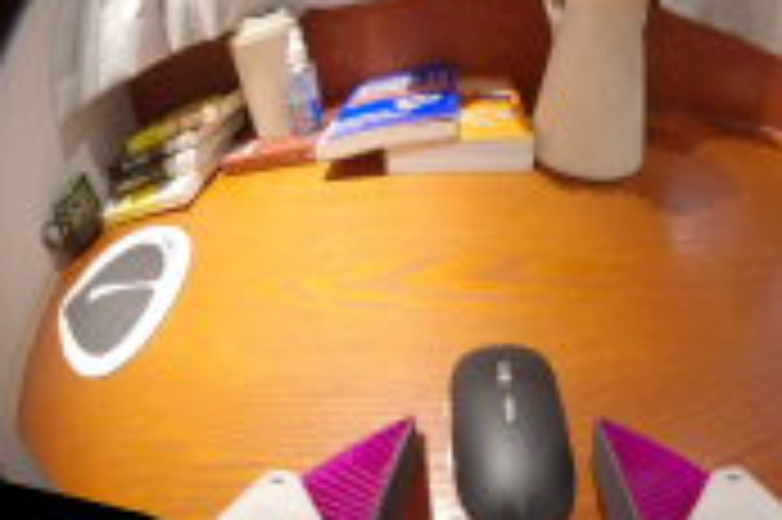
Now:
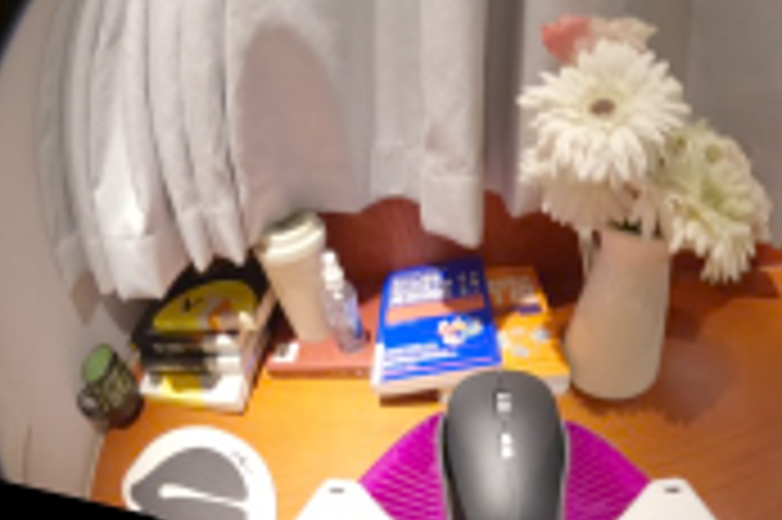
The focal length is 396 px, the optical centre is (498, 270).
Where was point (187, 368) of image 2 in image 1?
[148, 177]
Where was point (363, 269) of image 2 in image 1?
[336, 79]
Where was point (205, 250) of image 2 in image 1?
[183, 36]
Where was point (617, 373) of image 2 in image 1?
[589, 141]
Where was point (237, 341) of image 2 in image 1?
[197, 135]
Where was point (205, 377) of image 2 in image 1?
[162, 182]
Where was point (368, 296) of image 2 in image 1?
[335, 102]
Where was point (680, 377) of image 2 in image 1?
[669, 177]
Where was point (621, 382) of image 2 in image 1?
[595, 154]
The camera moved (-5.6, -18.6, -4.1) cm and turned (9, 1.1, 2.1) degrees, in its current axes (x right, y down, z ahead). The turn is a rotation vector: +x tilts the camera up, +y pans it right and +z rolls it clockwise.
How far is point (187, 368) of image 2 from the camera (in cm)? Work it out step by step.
Same point in image 1: (148, 177)
Lens distortion: too large to triangulate
Estimated depth ≈ 39.7 cm
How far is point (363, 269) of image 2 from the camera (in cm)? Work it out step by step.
Same point in image 1: (336, 79)
Lens distortion: too large to triangulate
Estimated depth ≈ 56.8 cm
